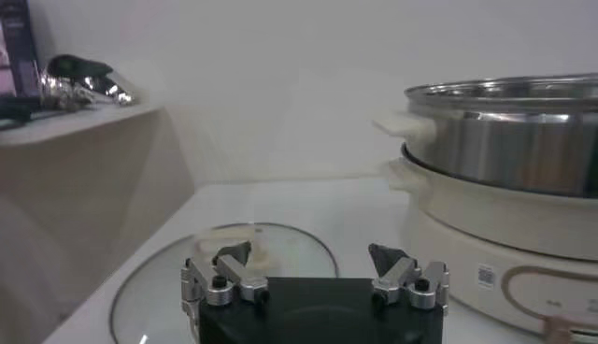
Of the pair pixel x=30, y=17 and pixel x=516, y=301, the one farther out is pixel x=30, y=17.
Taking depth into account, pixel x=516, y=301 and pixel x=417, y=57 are 52.4 cm apart.
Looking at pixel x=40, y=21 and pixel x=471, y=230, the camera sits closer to pixel x=471, y=230.
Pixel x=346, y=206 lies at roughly 59.2 cm from the camera.
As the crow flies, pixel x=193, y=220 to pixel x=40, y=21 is 57.7 cm.
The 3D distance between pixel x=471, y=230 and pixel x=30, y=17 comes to 90.5 cm.
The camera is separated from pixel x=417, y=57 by 65.1 cm.
